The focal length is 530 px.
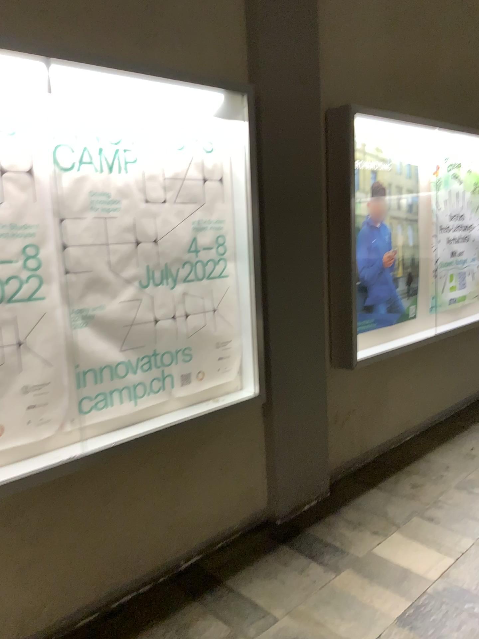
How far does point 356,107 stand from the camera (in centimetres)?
313

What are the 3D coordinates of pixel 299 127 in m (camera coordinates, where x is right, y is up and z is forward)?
(0.31, 0.94, 2.70)

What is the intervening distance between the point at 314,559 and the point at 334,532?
257 millimetres

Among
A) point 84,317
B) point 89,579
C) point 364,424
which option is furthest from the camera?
point 364,424

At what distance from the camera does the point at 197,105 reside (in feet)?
7.32

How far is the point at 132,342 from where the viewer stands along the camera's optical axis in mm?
2217

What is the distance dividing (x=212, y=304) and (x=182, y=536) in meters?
1.12

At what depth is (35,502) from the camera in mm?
2012

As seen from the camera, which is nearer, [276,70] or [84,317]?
[84,317]

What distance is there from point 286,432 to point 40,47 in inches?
82.4

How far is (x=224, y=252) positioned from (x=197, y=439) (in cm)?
91

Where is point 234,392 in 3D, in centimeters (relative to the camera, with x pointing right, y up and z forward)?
(-2, -40, 265)

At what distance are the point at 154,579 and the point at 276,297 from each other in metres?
1.45

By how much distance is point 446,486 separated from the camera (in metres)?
3.14

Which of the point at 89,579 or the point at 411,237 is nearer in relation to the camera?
the point at 89,579

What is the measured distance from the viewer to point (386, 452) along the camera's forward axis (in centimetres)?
365

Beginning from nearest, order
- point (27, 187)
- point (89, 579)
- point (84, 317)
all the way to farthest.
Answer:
point (27, 187)
point (84, 317)
point (89, 579)

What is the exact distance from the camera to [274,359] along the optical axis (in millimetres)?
2756

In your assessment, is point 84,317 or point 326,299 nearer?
point 84,317

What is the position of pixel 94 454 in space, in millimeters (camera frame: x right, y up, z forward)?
(-569, -561, 2105)

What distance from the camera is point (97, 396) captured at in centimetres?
213

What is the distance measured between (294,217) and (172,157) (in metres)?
0.76

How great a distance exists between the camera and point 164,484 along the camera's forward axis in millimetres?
2436
